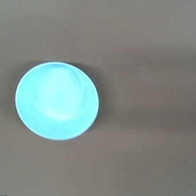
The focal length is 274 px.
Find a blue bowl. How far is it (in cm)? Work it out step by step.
Pixel: (57, 101)
Edge pixels: (15, 101), (99, 101)
Size in the image = 99 − 15 = 84 px
Real size ≈ 12.3 cm
Depth = focal length × real size ÷ size in the image = 274 × 12.3 ÷ 84 = 40.1 cm
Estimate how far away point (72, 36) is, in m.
0.410
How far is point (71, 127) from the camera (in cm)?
43.2
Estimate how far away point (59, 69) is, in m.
0.422
